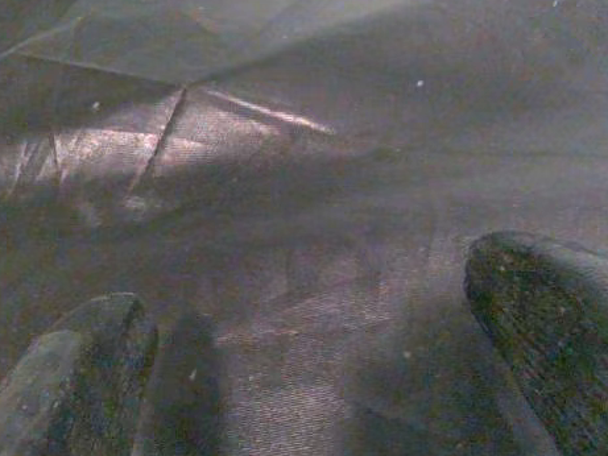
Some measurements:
Guess how far the spot at x=220, y=44 is from the lens.
A: 9.5 cm B: 2.7 cm C: 17.9 cm D: 5.0 cm
C: 17.9 cm
How far into the scene is the spot at x=62, y=149, counting from the camera?
A: 9.7 cm B: 16.7 cm
B: 16.7 cm
The spot at x=277, y=110 — depth?
A: 29.8 cm B: 8.4 cm C: 4.5 cm D: 15.8 cm
D: 15.8 cm
